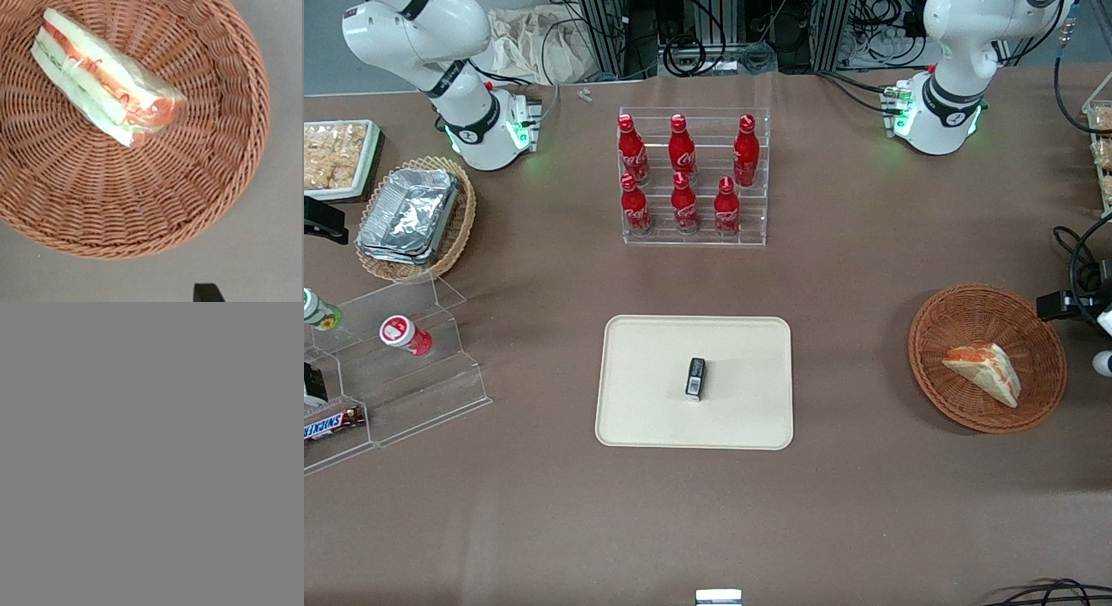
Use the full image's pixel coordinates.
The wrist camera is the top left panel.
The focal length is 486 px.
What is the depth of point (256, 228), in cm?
52.3
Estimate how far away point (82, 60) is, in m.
0.393
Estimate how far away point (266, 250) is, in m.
0.531
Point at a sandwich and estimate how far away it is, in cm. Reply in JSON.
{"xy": [105, 79], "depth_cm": 37.5}
